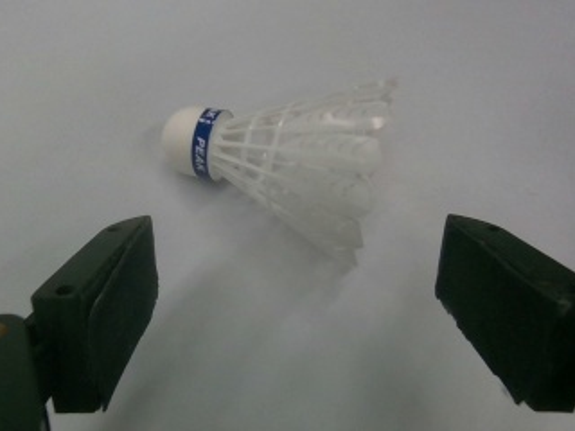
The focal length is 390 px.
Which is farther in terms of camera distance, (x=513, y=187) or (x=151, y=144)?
(x=513, y=187)

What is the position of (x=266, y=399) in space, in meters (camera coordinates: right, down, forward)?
(-0.007, 0.058, 0.123)

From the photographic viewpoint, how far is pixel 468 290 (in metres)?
0.088

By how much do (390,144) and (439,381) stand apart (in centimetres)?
10.3

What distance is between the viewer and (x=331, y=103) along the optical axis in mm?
119

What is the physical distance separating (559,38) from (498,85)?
7.8 centimetres

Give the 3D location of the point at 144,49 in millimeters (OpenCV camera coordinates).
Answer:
(-67, -77, 177)

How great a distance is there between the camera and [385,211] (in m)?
0.168

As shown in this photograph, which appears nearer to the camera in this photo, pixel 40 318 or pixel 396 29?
pixel 40 318

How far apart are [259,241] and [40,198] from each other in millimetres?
81

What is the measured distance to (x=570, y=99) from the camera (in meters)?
0.236

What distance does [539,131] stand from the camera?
8.52 inches

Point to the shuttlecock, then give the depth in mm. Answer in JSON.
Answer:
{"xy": [286, 162], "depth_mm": 120}

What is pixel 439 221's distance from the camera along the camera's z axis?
172mm

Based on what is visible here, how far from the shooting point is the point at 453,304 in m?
0.094

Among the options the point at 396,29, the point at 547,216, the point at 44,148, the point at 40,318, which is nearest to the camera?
the point at 40,318

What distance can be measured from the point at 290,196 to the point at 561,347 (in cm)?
7.7

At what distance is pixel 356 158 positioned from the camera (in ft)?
0.358
